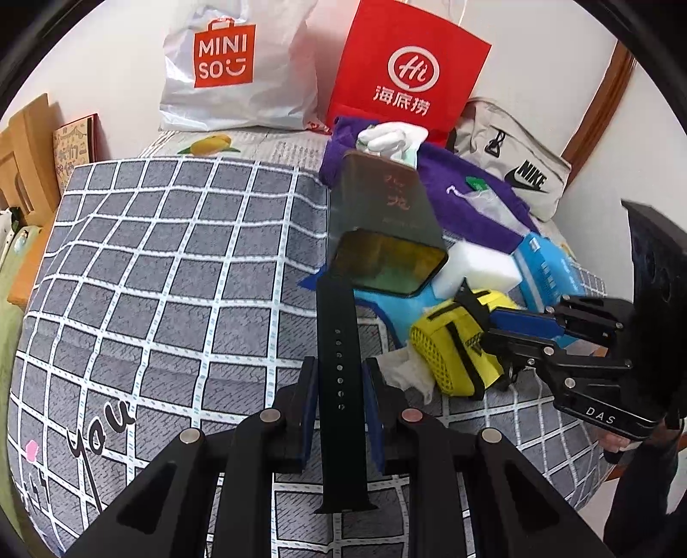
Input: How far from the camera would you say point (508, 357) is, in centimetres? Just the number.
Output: 14.0
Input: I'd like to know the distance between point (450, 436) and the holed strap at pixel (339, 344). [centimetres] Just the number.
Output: 7.0
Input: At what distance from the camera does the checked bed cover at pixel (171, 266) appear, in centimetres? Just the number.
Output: 17.4
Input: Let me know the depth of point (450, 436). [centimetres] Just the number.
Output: 7.2
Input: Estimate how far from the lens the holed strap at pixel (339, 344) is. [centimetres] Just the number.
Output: 12.7
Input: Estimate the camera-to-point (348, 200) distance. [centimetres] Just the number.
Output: 17.7
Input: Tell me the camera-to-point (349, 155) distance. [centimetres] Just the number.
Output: 21.6
